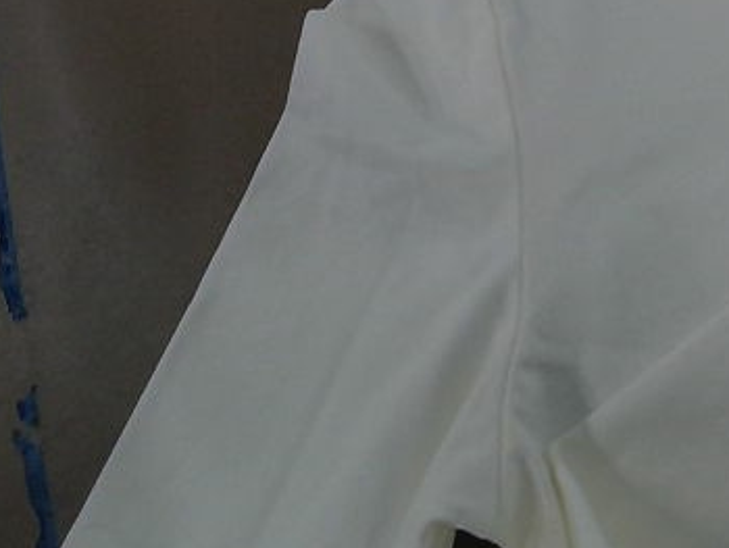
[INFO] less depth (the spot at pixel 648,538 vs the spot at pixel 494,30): The spot at pixel 648,538.
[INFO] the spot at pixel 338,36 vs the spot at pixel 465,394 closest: The spot at pixel 465,394.
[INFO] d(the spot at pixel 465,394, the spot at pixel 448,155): 76 millimetres.
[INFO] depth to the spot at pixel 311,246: 324 millimetres.
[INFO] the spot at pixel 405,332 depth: 303 millimetres.
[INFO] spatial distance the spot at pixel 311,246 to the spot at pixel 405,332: 46 millimetres.
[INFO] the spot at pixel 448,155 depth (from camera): 306 millimetres.
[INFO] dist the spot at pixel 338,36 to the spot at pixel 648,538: 191 millimetres.
